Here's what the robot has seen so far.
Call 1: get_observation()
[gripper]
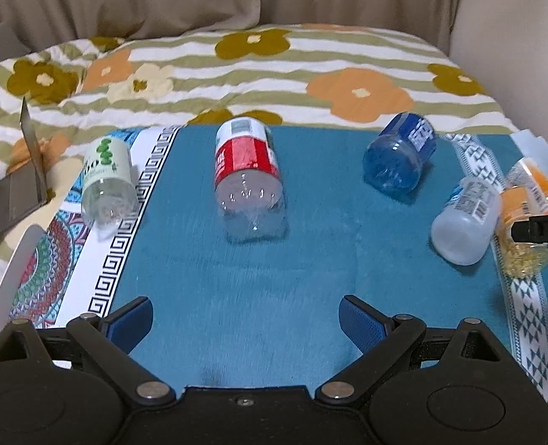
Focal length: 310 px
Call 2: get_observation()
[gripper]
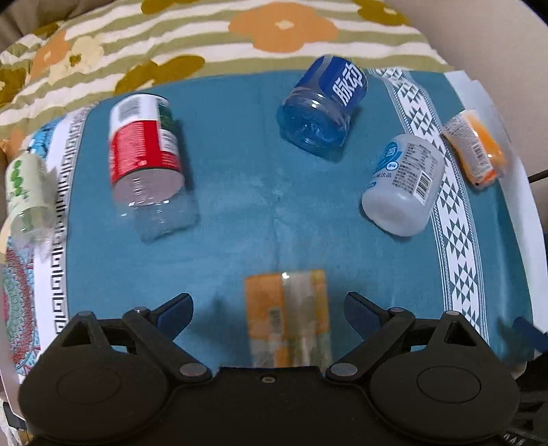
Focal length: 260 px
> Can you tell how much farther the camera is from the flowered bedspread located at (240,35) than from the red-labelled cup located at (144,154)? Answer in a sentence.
The extra depth of the flowered bedspread located at (240,35) over the red-labelled cup located at (144,154) is 13.0 inches.
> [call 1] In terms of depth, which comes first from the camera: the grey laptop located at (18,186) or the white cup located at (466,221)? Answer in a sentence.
In the depth comparison of the grey laptop located at (18,186) and the white cup located at (466,221), the closer one is the white cup.
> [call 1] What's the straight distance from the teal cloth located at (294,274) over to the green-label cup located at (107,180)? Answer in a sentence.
The distance from the teal cloth located at (294,274) to the green-label cup located at (107,180) is 8.0 inches.
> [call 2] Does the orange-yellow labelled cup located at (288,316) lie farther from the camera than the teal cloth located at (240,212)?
no
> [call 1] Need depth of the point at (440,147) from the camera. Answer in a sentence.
Judging by eye, the point at (440,147) is 14.6 inches from the camera.
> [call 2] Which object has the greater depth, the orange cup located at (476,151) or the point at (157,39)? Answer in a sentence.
Between the orange cup located at (476,151) and the point at (157,39), the object deeper in the scene is the point at (157,39).
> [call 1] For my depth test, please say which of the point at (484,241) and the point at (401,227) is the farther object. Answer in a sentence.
Between the point at (484,241) and the point at (401,227), the greater distance from the camera belongs to the point at (401,227).
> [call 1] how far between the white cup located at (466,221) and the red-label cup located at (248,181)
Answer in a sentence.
Taking depth into account, the white cup located at (466,221) and the red-label cup located at (248,181) are 7.7 inches apart.
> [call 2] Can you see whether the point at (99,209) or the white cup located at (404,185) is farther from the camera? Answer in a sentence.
Given the point at (99,209) and the white cup located at (404,185), the farther one from the lens is the point at (99,209).
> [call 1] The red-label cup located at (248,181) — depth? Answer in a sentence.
The camera is separated from the red-label cup located at (248,181) by 10.7 inches.
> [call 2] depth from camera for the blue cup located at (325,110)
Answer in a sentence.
The camera sees the blue cup located at (325,110) at a depth of 7.1 inches.
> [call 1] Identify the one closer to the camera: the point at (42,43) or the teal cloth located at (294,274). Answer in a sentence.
Between the point at (42,43) and the teal cloth located at (294,274), the one more in the foreground is the teal cloth located at (294,274).
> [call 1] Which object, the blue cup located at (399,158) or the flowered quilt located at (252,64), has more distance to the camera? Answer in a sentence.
Between the blue cup located at (399,158) and the flowered quilt located at (252,64), the object deeper in the scene is the flowered quilt.
